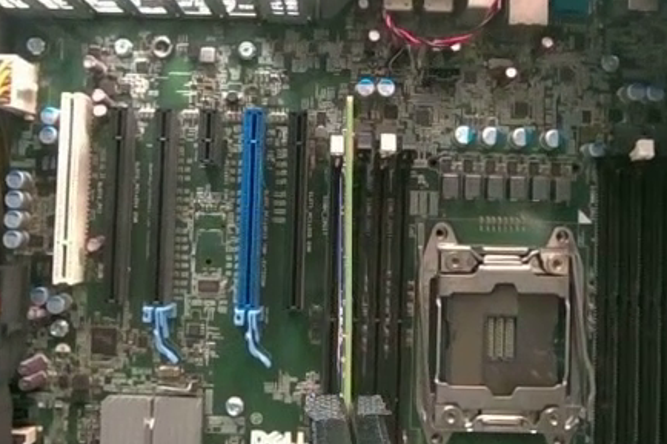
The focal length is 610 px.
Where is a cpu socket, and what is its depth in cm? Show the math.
Position in the image: (497, 364)
Edge pixels: (497, 431), (504, 245)
Size in the image = √((504 − 497)² + (431 − 245)²) = 186 px
Real size ≈ 8.4 cm
Distance = focal length × real size ÷ size in the image = 610 × 8.4 ÷ 186 = 27.5 cm
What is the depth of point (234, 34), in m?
0.285
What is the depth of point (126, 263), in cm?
27.7
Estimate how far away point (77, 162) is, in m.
0.270
